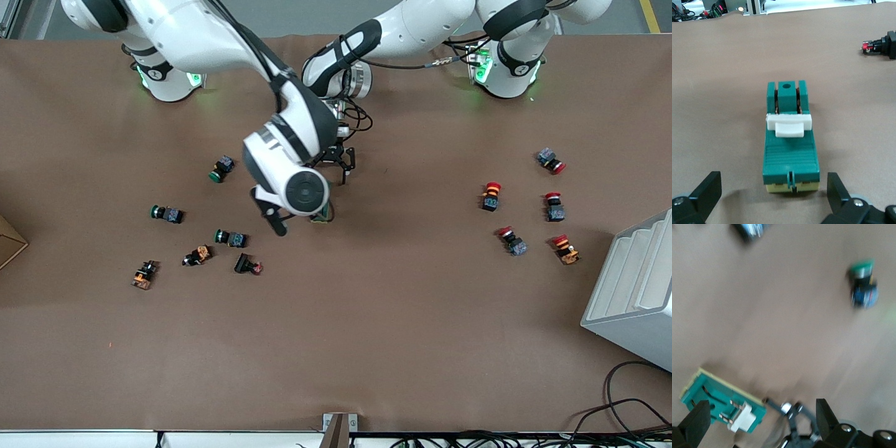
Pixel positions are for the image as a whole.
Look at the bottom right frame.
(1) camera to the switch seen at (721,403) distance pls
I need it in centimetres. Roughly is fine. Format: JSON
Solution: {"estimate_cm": 22}
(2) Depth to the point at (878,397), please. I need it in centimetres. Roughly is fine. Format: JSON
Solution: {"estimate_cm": 46}
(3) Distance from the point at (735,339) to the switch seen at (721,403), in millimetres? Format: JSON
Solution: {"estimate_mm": 88}
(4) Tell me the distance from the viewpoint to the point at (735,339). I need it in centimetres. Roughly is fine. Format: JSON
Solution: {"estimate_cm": 26}
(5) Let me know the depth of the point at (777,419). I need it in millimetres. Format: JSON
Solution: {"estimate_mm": 324}
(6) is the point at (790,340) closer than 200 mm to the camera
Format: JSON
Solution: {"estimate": false}
